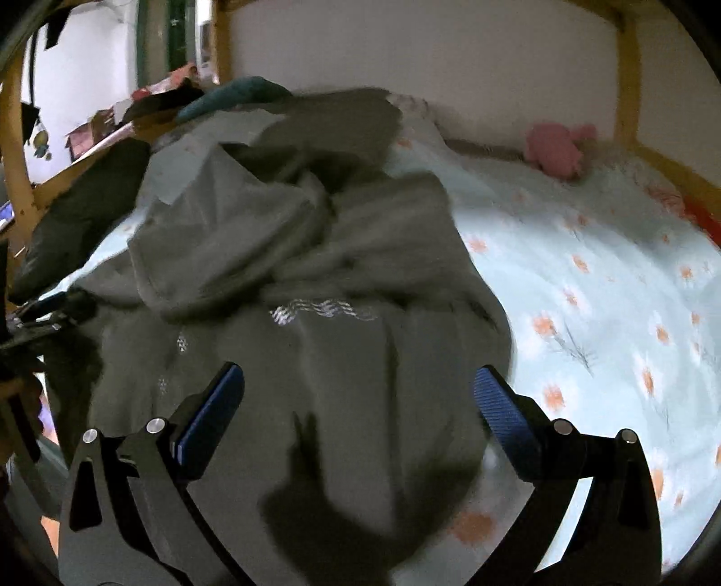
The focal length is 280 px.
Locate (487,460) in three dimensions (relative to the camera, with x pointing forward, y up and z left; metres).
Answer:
(0.125, -0.094, -0.072)

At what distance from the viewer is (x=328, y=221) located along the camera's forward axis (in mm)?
314

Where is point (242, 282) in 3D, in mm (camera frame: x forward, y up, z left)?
(225, 10, 101)

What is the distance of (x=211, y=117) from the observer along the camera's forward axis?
74.3cm

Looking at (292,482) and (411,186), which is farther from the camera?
(411,186)

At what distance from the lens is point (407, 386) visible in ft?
0.558

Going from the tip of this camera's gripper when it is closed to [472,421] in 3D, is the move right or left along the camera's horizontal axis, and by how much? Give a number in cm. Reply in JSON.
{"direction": "right", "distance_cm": 6.6}

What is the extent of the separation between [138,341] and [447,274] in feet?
0.936

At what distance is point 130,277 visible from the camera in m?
0.235

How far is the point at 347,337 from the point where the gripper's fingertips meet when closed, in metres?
0.069

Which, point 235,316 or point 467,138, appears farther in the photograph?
point 467,138

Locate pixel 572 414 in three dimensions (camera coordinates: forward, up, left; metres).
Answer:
(0.140, -0.085, -0.151)

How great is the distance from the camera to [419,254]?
26.1 cm

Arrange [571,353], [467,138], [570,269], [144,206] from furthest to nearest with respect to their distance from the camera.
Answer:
[467,138] → [144,206] → [570,269] → [571,353]

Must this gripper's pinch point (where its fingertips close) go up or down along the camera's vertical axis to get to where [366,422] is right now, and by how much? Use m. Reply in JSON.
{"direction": "down", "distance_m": 0.039}

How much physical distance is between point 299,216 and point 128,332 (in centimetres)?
22.2

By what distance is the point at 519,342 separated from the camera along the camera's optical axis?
0.187 metres

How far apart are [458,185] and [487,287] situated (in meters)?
0.310

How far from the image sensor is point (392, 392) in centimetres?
16.7

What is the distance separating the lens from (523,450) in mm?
64

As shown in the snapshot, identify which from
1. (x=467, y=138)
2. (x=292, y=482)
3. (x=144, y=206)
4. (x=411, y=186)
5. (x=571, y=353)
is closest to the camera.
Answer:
(x=292, y=482)

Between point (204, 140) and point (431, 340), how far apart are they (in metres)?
0.817

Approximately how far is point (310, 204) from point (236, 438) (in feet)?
0.853

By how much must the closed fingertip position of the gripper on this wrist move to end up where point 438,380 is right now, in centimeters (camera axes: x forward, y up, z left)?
(4.3, -2.0, -5.0)

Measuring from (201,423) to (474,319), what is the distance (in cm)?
19.3

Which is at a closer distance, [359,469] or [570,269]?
[359,469]

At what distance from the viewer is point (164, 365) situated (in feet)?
0.569
